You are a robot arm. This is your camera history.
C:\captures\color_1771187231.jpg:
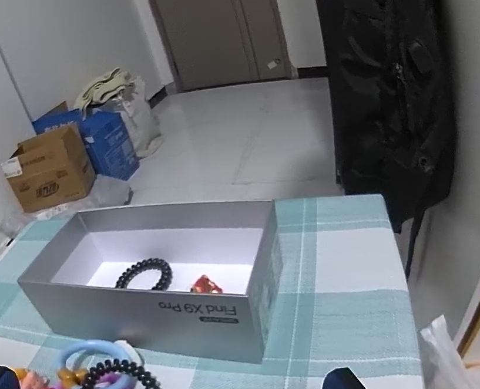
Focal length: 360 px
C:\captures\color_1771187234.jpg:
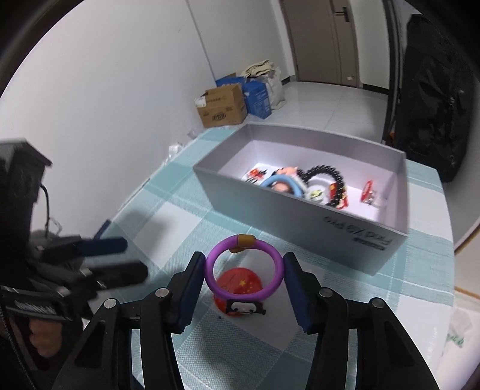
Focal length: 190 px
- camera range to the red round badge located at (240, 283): 14 cm.
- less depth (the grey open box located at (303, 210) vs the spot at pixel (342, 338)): The spot at pixel (342, 338).
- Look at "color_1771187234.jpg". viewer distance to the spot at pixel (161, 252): 19 cm.
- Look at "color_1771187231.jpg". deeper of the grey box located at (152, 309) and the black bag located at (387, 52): The black bag.
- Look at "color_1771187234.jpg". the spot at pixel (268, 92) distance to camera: 122 cm.
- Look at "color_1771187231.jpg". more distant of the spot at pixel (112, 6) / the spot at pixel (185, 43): The spot at pixel (185, 43).
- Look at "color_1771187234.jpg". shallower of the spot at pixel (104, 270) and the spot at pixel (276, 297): The spot at pixel (104, 270).
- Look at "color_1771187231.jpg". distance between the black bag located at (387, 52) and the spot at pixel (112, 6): 211 cm.
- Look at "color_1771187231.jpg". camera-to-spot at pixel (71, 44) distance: 157 cm.
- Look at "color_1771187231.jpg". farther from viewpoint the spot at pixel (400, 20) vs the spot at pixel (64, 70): The spot at pixel (64, 70).
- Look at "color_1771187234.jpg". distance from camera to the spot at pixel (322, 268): 14 cm.
